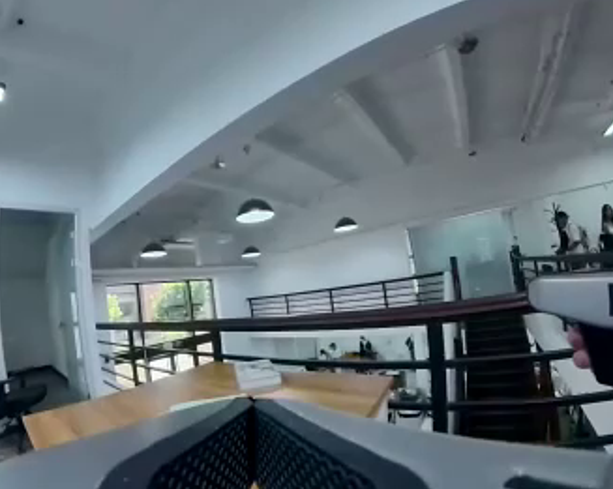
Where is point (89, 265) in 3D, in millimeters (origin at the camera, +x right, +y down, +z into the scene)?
(-2483, 214, 2656)

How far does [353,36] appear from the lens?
1184 millimetres

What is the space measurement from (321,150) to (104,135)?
12.130 feet

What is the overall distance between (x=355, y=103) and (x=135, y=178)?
10.504ft

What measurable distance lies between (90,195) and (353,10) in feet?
10.872

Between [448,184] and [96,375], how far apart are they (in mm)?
7568

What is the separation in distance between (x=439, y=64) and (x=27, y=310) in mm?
8068

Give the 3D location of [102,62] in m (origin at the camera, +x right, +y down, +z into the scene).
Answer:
(-2.043, -1.982, 2.217)

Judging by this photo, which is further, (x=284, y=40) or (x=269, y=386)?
(x=284, y=40)

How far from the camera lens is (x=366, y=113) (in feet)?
14.184

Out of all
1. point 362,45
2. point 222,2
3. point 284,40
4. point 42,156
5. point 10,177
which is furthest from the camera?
point 42,156

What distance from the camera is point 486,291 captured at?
684.0 cm

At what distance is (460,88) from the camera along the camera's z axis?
3.662m

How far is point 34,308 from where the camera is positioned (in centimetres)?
388.6

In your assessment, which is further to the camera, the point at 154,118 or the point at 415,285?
the point at 415,285

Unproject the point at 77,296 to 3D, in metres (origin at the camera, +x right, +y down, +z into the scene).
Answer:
(-2.527, 0.570, 2.484)

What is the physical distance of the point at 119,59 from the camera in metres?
2.276

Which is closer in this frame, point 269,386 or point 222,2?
point 269,386

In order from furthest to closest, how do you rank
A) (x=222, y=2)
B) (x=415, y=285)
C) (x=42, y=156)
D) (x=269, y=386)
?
(x=415, y=285), (x=42, y=156), (x=222, y=2), (x=269, y=386)

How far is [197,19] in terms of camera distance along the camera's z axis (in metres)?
1.891

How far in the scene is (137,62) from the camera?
7.844 ft

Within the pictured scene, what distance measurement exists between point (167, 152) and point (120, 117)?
1.310 metres

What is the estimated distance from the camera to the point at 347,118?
4.426 m
